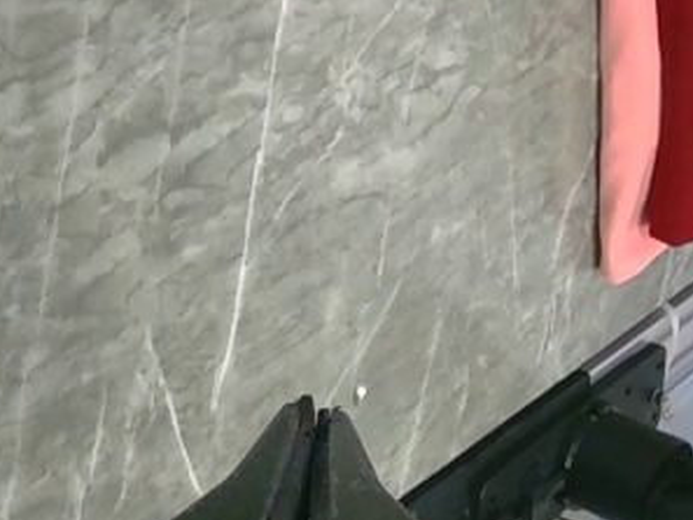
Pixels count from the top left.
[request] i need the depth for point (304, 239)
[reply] About 36.0 centimetres.
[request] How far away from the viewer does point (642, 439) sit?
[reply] About 52.1 centimetres.
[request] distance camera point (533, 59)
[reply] About 43.8 centimetres.
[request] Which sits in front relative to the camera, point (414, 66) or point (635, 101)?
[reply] Point (414, 66).
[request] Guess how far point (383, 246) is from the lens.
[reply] About 39.5 centimetres.
